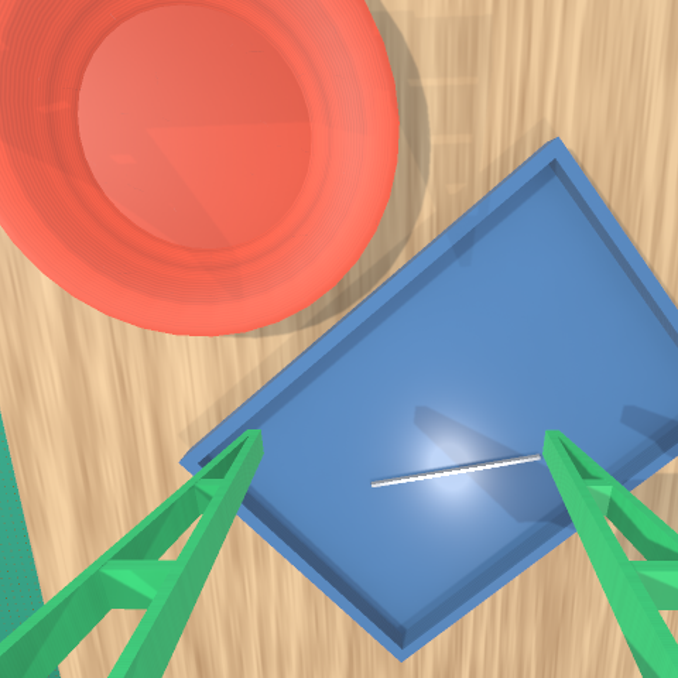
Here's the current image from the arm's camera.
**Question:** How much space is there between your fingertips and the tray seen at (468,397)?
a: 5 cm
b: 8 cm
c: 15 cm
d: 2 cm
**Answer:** b

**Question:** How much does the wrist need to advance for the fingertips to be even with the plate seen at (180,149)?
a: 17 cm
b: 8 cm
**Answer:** b

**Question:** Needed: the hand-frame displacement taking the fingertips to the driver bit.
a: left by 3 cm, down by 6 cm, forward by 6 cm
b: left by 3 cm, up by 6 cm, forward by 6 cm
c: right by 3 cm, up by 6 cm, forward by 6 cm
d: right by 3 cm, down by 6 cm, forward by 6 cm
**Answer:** d

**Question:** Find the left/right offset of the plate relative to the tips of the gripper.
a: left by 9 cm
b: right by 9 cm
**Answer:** a

